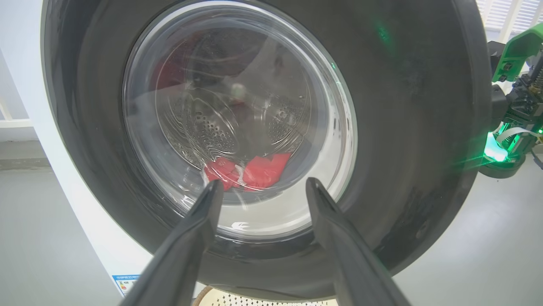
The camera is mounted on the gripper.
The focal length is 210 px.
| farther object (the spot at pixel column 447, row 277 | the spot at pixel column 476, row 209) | The spot at pixel column 476, row 209 |
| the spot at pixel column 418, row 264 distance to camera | 26.5 inches |
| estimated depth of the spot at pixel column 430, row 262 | 26.8 inches |
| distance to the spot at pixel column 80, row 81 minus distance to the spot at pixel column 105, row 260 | -7.2 inches |
